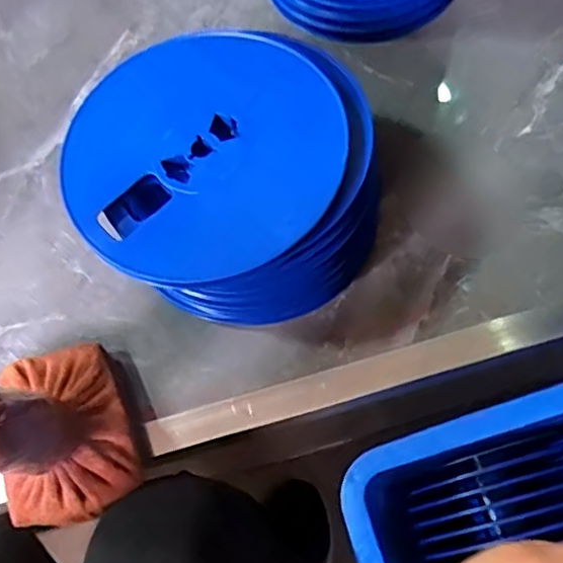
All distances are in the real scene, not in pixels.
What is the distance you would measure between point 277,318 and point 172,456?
119mm

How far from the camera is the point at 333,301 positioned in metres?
0.448

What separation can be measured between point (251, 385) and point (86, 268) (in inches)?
6.24

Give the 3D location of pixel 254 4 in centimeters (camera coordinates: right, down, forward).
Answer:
(-2.4, -24.9, 57.3)

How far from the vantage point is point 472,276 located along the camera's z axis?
1.459 ft

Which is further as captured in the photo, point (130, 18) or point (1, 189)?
point (130, 18)

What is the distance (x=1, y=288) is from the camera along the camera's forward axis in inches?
18.98

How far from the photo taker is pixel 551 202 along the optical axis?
0.461 meters

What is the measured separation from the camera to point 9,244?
0.501 m

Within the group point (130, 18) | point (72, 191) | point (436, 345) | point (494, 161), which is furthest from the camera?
point (130, 18)

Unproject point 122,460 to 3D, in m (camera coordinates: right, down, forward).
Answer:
(-0.103, 0.115, 0.401)

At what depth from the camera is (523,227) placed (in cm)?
44.7

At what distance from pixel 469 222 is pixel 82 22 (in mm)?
392

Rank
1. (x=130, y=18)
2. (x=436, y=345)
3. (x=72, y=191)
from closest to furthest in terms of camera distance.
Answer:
(x=72, y=191) < (x=436, y=345) < (x=130, y=18)

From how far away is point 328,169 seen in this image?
0.372m

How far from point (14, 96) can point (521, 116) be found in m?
0.423

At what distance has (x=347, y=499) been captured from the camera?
0.462m

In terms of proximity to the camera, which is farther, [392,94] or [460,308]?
[392,94]

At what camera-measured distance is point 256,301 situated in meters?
0.392

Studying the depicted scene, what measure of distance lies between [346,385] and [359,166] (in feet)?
0.487

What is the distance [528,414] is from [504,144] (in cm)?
20.2

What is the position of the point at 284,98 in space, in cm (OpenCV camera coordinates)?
(0.1, -11.1, 38.6)
